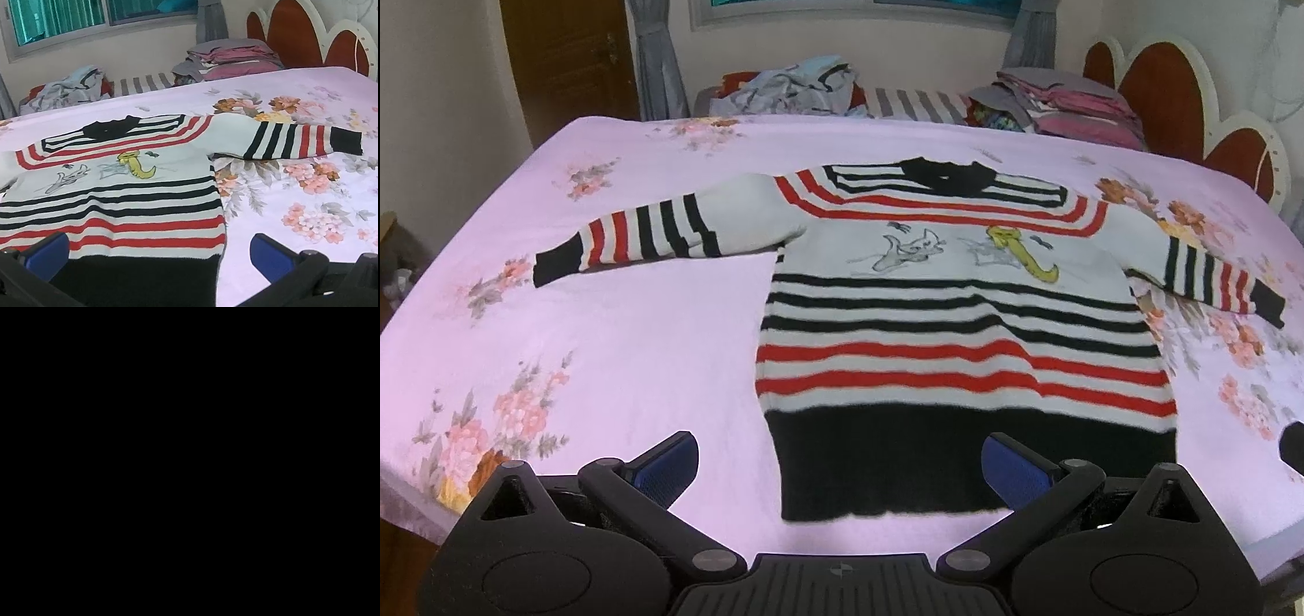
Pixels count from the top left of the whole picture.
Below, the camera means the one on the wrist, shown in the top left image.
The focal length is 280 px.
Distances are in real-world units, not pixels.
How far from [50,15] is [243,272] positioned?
239.7 centimetres

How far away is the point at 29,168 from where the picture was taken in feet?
1.918

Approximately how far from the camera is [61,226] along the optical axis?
1.355 feet

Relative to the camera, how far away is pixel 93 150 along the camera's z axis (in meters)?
0.637

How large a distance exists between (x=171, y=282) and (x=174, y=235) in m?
0.082

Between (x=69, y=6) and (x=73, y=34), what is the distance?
264 mm

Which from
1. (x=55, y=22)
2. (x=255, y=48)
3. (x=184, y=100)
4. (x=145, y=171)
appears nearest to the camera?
(x=145, y=171)

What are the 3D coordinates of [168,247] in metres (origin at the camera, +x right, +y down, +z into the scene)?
(-0.028, 0.130, 0.369)

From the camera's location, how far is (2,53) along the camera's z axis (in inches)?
72.69

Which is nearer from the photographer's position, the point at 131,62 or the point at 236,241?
the point at 236,241

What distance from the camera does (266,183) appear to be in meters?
0.480

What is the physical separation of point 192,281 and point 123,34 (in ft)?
7.053

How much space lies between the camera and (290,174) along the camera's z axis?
49.7 cm

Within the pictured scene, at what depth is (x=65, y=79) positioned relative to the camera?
1770 mm

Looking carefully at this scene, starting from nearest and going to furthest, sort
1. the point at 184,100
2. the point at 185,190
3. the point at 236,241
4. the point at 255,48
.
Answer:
the point at 236,241
the point at 185,190
the point at 184,100
the point at 255,48

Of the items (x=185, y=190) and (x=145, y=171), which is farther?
(x=145, y=171)

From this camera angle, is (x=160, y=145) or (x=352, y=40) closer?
(x=160, y=145)

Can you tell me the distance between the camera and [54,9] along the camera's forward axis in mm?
1901

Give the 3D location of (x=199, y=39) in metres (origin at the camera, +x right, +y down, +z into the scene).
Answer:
(0.097, -0.962, 2.211)

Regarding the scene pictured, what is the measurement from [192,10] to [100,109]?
173.5cm

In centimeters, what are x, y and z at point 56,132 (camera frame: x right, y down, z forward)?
(-38.4, -6.4, 74.8)

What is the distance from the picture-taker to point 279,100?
2.570 feet

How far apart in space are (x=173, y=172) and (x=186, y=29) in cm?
196.7
